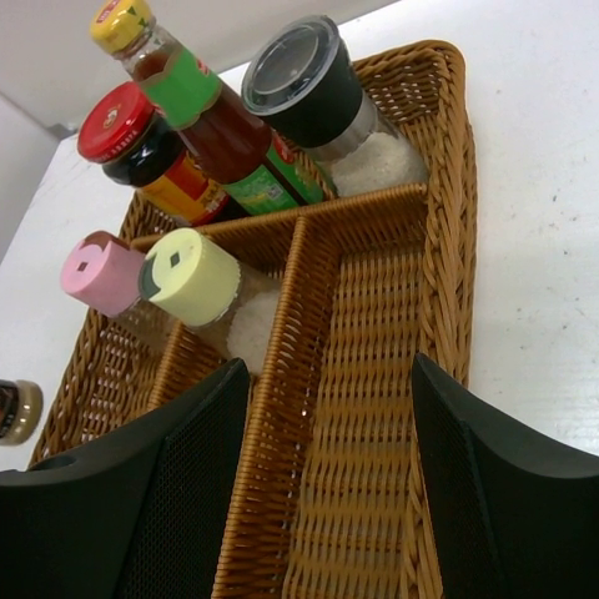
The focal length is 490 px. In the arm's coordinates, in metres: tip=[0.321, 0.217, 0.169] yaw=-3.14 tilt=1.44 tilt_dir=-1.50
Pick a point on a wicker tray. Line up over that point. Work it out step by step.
Wicker tray: pixel (327, 521)
Where the gripper would land: (469, 467)
Gap right in the picture ≈ -0.083 m
Gap up in the picture ≈ -0.021 m
Picture right, in the arm's axes = (cos(yaw), sin(yaw)) = (cos(-3.14), sin(-3.14)) = (-1.000, -0.002)
Picture up, in the arm's axes = (-sin(yaw), cos(yaw)) = (0.002, -1.000)
Move = gap right · picture right + gap up · picture up = -0.083 · (-1.000, -0.002) + (-0.021) · (0.002, -1.000) = (0.083, 0.021) m
New position = tip + move = (0.321, 0.217) + (0.083, 0.021) = (0.404, 0.238) m
Distance to move = √(0.083² + 0.021²) = 0.086 m
Lined up before moving (within 0.02 m)? 0.086 ≥ 0.02, so no
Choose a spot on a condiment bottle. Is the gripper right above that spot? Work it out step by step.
Condiment bottle: pixel (236, 149)
Where the gripper would land: (469, 467)
Gap right in the picture ≈ -0.086 m
Gap up in the picture ≈ 0.177 m
Picture right, in the arm's axes = (cos(yaw), sin(yaw)) = (cos(-3.14), sin(-3.14)) = (-1.000, -0.002)
Picture up, in the arm's axes = (-sin(yaw), cos(yaw)) = (0.002, -1.000)
Move = gap right · picture right + gap up · picture up = -0.086 · (-1.000, -0.002) + 0.177 · (0.002, -1.000) = (0.086, -0.177) m
New position = tip + move = (0.321, 0.217) + (0.086, -0.177) = (0.407, 0.040) m
Distance to move = √(0.086² + (-0.177)²) = 0.197 m
Lined up (within 0.02 m)? 0.197 ≥ 0.02, so no
